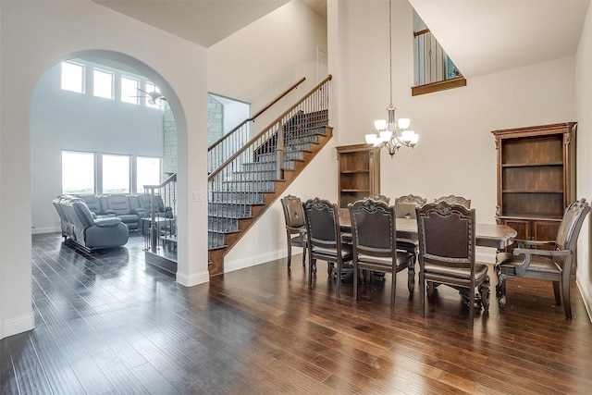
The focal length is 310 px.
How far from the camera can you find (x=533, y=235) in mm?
4211

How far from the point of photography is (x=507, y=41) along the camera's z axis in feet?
12.4

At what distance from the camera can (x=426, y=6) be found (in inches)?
121

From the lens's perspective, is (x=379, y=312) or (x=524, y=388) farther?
(x=379, y=312)

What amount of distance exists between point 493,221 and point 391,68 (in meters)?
3.31

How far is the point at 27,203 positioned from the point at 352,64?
5937 mm

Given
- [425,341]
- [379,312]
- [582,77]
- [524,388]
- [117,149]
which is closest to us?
[524,388]

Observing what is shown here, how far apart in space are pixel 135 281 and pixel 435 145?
16.9ft

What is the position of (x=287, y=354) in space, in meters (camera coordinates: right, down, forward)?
(-0.06, 1.13, 2.20)

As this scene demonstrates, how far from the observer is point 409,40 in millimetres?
5723

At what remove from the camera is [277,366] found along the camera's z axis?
6.74 ft

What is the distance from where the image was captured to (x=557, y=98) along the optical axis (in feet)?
14.3

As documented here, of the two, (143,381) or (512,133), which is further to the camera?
(512,133)

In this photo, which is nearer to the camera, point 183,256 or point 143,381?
point 143,381

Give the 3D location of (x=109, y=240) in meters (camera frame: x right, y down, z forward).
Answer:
(-3.56, 0.81, 5.85)

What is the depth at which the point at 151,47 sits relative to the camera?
3.32 metres

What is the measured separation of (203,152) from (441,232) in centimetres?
287

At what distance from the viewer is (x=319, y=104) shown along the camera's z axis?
6547 millimetres

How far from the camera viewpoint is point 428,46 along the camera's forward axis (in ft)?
18.8

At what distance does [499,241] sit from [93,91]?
1089cm

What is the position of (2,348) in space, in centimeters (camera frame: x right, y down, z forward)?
(-218, 112, 227)

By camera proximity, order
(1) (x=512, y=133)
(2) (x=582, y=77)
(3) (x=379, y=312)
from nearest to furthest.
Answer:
(3) (x=379, y=312)
(2) (x=582, y=77)
(1) (x=512, y=133)

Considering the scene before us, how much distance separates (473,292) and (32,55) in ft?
13.6
